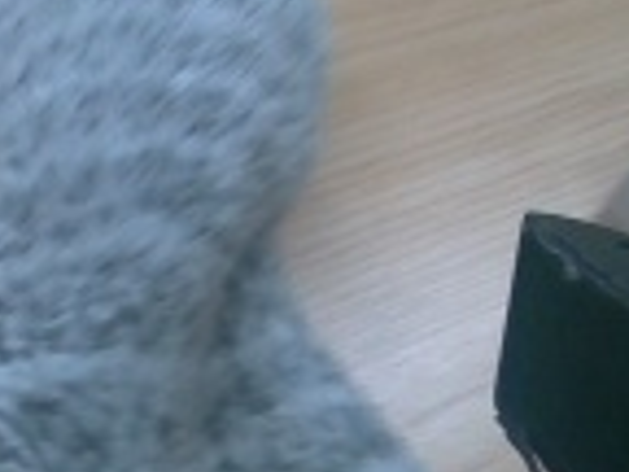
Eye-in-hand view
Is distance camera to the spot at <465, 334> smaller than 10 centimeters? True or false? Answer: False
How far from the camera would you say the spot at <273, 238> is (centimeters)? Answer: Around 17.0 centimeters
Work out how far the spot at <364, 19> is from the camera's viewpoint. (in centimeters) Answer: Around 21.0 centimeters
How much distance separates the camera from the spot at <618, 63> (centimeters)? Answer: Around 21.4 centimeters
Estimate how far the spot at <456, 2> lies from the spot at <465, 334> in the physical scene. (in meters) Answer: Around 0.081 meters
